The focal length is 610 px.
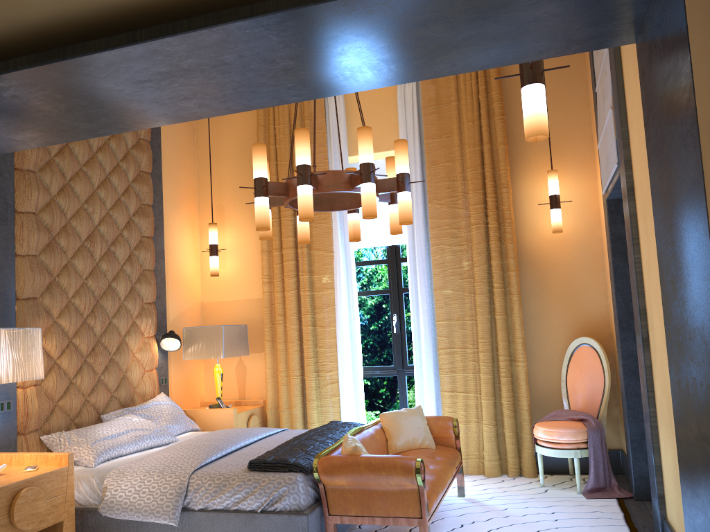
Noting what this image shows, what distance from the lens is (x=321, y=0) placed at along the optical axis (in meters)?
1.51

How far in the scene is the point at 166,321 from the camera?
5.64 meters

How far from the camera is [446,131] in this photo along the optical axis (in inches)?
219

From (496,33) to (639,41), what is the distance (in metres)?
0.43

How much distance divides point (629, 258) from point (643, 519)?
171cm

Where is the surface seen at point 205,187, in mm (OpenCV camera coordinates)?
(-1564, -959, 6435)

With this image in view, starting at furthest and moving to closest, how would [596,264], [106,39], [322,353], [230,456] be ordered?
[322,353] → [596,264] → [230,456] → [106,39]

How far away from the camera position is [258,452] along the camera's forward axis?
3.97m

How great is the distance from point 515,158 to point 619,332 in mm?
1892

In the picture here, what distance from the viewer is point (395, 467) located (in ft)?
10.8

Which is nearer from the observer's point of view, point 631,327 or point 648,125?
point 648,125

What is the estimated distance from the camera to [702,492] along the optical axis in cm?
148

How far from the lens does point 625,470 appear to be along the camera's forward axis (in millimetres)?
4875

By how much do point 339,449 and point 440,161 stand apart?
2.92 m

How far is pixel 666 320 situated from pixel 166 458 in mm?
3124

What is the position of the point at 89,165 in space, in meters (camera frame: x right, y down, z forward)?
(-2.07, -0.88, 4.78)

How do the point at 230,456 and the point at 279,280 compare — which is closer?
the point at 230,456

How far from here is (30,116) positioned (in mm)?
2127

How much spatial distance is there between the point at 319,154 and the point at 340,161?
0.20 m

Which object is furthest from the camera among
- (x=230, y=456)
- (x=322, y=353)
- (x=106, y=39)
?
(x=322, y=353)

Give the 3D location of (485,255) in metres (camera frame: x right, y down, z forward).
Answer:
(1.13, -0.20, 5.34)

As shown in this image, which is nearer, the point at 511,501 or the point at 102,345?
the point at 511,501

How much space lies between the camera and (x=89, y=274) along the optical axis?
4707 mm
